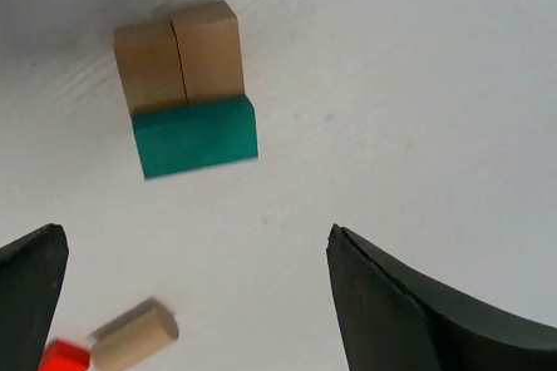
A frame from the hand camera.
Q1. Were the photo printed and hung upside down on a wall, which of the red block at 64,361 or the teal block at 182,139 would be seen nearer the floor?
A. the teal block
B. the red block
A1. A.

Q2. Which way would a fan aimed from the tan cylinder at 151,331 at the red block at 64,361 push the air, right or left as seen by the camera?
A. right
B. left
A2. B.

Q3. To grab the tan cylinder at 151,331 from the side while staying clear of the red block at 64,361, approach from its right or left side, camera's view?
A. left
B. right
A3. B.

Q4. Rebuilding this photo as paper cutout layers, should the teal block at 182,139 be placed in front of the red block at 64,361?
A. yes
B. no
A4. A.

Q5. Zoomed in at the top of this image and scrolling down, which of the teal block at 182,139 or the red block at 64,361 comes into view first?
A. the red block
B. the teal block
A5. B.

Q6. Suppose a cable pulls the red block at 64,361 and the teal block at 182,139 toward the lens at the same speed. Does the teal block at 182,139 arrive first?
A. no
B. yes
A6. B.

